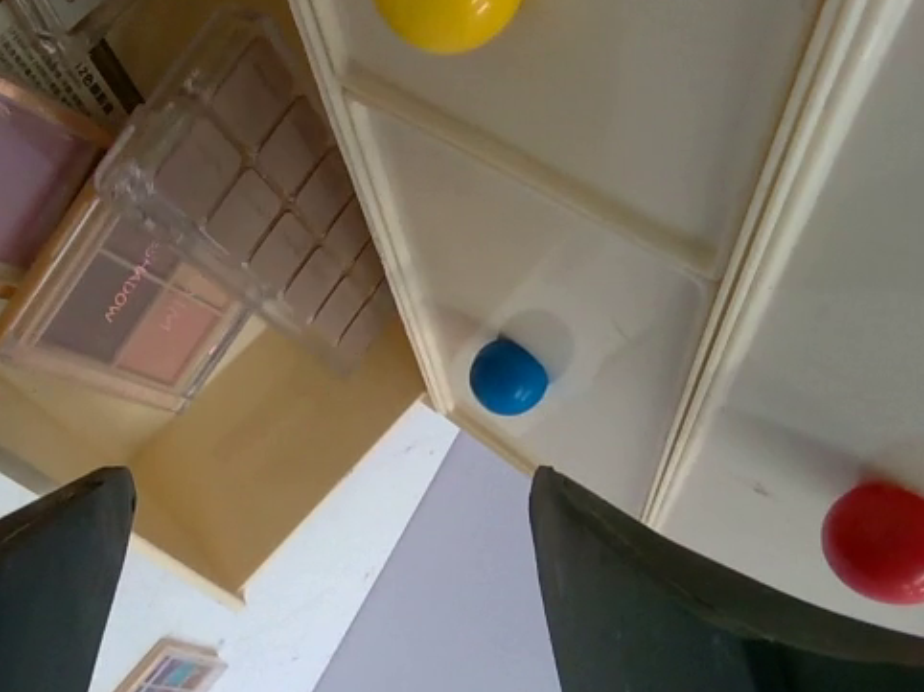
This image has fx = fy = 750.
Relative to the square glitter palette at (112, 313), is steering to the right a move away from or toward it?
[A] toward
[B] away from
[B]
Would pulling the red knob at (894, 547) to the right bring it closer to the centre of the photo?
[A] yes
[B] no
[B]
Would the square glitter palette need a longer hook than the red knob to pull it in to the camera?
[A] yes
[B] no
[A]
Flicking between left and right images of a stereo camera here, which would appear to jump more: the square glitter palette or the red knob?
[A] the square glitter palette
[B] the red knob
[B]
After swapping the positions of the red knob and the square glitter palette in an editor, which side of the square glitter palette is the red knob on, left or right?
[A] left
[B] right
[A]
